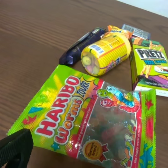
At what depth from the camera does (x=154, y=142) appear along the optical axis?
198 mm

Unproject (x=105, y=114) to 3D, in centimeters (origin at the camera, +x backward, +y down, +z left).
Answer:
(-21.7, 4.4, -3.2)

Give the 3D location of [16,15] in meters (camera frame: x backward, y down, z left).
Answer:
(-0.385, -0.166, 0.162)

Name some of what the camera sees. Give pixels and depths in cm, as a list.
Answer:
- Haribo bag (89, 122): 20.6 cm

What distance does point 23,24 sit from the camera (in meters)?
0.367

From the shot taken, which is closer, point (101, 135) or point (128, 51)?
point (101, 135)

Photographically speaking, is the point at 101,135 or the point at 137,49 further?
the point at 137,49

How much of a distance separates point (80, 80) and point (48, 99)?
64mm

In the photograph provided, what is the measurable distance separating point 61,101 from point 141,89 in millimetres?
138

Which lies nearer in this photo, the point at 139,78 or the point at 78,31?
the point at 139,78

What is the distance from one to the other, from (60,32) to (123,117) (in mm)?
251

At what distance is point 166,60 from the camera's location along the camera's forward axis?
299mm

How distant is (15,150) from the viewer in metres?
0.084

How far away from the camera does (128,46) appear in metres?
0.285

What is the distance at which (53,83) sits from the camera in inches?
10.07

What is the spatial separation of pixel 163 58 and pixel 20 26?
0.322 meters

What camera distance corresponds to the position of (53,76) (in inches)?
10.52

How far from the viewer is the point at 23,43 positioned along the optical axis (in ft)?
1.062
